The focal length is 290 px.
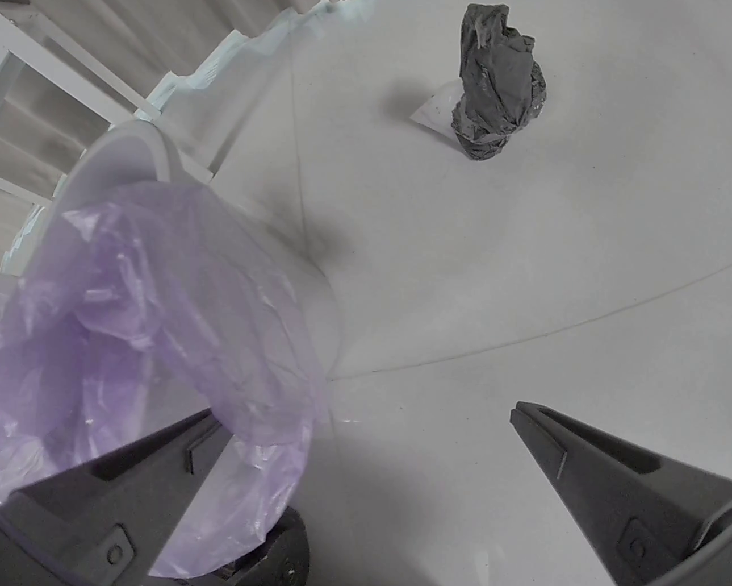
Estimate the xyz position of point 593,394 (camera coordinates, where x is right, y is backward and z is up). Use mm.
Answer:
(219, -234, -104)

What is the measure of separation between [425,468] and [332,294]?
0.209m

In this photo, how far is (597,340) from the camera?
0.240 meters

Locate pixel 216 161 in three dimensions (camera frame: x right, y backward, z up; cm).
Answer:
(-26.4, -44.7, 22.3)

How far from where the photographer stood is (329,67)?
1.347 ft

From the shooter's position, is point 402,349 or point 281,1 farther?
point 281,1

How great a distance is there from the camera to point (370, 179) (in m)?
0.345

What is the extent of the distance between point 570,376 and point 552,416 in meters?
0.222

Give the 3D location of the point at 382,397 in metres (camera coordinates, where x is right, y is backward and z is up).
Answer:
(0.017, -0.298, -0.108)

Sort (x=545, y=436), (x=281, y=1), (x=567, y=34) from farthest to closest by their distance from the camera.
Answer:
(x=281, y=1)
(x=567, y=34)
(x=545, y=436)

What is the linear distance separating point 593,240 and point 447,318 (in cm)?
17.8

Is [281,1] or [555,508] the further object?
[281,1]

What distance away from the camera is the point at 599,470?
0.051m

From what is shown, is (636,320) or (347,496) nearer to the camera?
(636,320)

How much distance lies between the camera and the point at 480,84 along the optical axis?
199 millimetres

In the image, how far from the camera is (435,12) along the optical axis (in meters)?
0.369

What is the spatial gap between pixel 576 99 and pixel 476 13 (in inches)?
8.74

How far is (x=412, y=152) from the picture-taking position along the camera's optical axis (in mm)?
334

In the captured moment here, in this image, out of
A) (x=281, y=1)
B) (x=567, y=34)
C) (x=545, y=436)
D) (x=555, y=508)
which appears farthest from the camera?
(x=281, y=1)

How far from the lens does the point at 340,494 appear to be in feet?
0.959

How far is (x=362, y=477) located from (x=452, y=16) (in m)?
0.681

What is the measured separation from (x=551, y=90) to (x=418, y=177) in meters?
0.225

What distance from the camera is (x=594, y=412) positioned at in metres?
0.230
